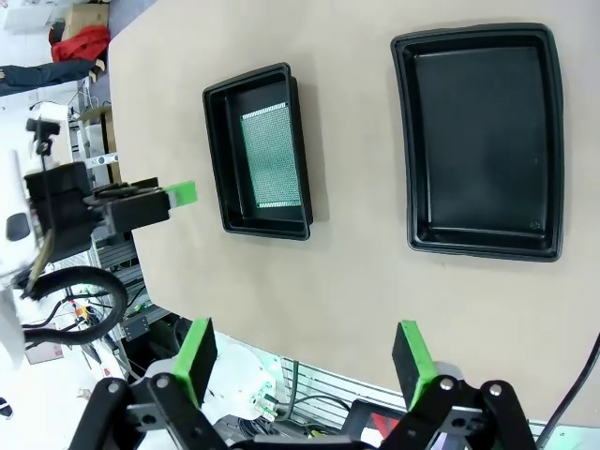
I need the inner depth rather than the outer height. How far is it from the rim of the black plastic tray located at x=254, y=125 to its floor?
31 millimetres.
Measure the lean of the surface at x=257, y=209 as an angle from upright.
89 deg.
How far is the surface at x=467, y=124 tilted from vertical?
90 deg.
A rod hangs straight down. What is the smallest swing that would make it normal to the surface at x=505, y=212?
1 deg.
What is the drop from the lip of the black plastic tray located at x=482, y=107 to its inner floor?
30 millimetres.
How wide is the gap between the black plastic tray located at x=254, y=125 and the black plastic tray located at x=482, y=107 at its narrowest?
107 millimetres.
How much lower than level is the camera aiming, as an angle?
51 deg.
